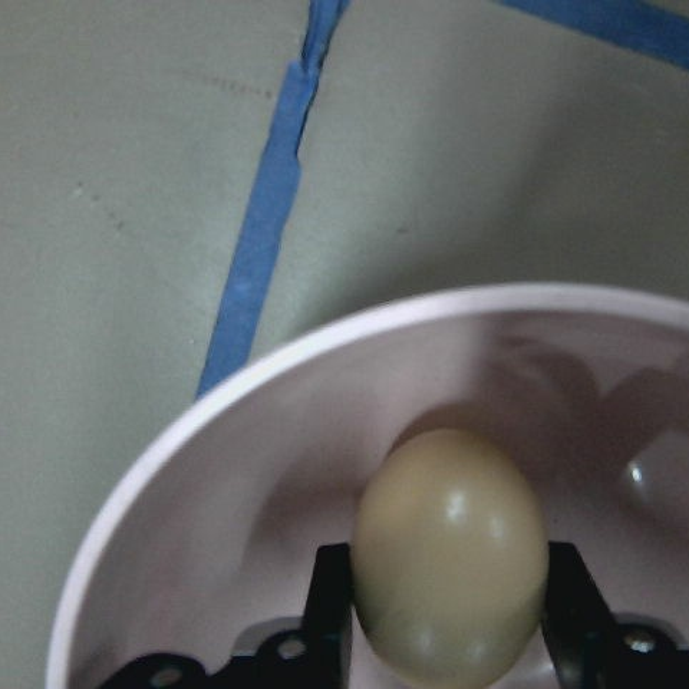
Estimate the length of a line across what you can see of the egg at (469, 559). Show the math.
True size ≈ 4.1 cm
Edges: (352, 559), (547, 559)
Size in the image = 547 - 352 = 195 px
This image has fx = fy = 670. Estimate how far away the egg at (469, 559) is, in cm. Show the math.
Distance from the camera = focal length × true size / size in the image = 670 × 4.1 / 195 = 14.1 cm
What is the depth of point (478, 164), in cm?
15.2
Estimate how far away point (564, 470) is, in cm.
16.0
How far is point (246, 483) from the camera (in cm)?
14.2
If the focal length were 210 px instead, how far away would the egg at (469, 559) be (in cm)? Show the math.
Distance from the camera = focal length × true size / size in the image = 210 × 4.1 / 195 = 4.4 cm
